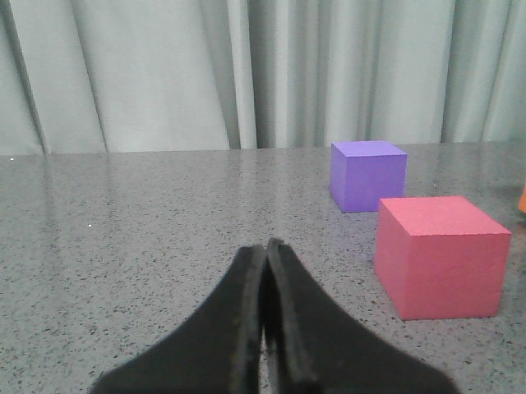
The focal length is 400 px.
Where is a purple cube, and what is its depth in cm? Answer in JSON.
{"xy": [367, 168], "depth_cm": 39.5}
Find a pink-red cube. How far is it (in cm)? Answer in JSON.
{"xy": [442, 250], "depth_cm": 23.7}
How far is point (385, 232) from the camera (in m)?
0.280
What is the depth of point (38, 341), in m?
0.242
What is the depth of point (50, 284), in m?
0.299
